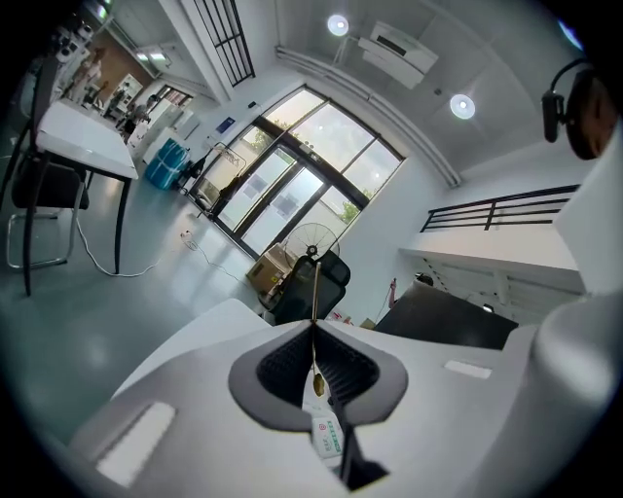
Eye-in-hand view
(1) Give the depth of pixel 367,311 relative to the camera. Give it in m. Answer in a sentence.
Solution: It's 2.90 m away.
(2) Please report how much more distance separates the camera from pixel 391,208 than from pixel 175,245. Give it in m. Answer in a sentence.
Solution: It's 1.47 m deeper.
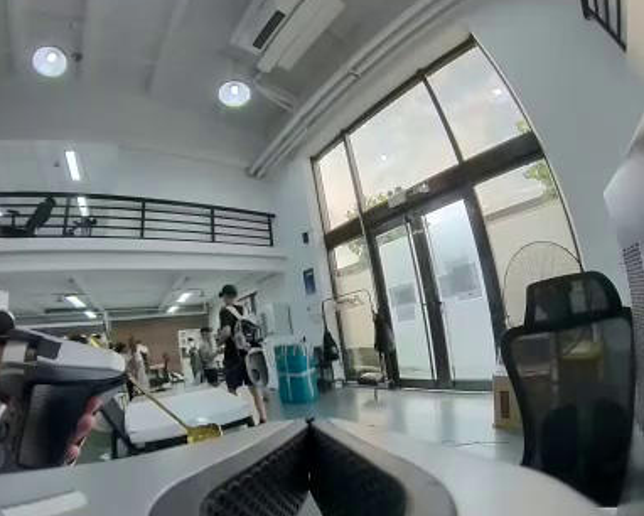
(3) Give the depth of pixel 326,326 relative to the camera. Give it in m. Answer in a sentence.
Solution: It's 4.16 m away.
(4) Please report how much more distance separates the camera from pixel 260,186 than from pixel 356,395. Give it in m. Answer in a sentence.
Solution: It's 2.33 m deeper.
